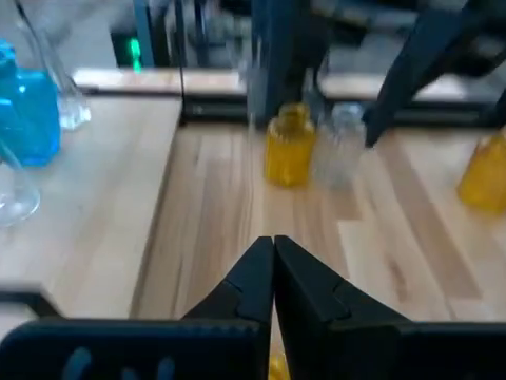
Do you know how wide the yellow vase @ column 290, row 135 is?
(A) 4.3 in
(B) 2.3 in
B
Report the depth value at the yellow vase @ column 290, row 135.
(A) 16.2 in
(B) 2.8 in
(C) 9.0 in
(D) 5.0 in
A
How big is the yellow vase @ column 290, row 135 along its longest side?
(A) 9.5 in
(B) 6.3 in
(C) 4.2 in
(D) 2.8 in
C
